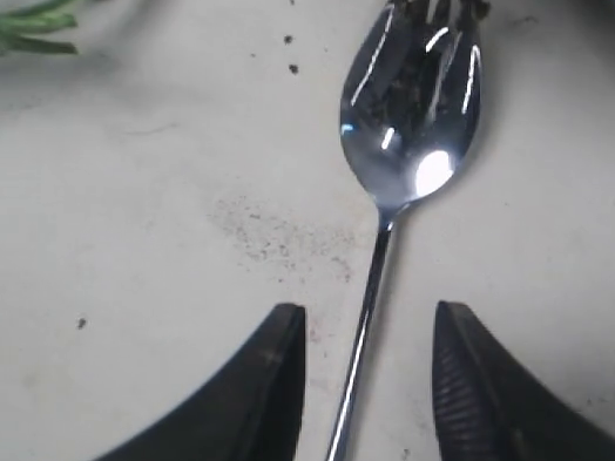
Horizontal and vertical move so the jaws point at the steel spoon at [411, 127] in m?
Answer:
Move 0.011 meters to the right and 0.033 meters up.
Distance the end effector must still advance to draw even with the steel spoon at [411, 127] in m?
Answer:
0.051 meters in the pointing direction.
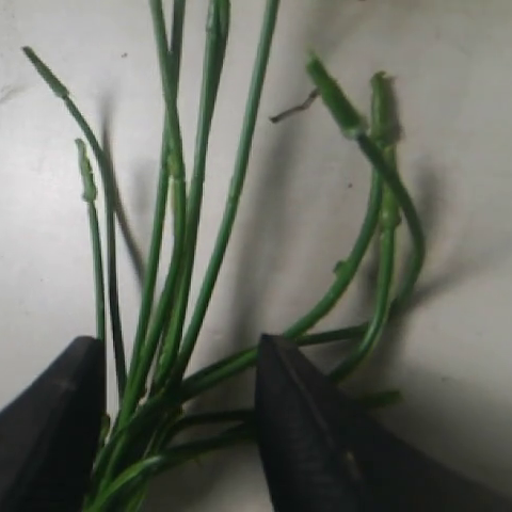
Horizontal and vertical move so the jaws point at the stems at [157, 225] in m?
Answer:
Move 0.007 meters to the left and 0.020 meters up.
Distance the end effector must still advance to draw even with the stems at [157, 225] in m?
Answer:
0.044 meters in the pointing direction.
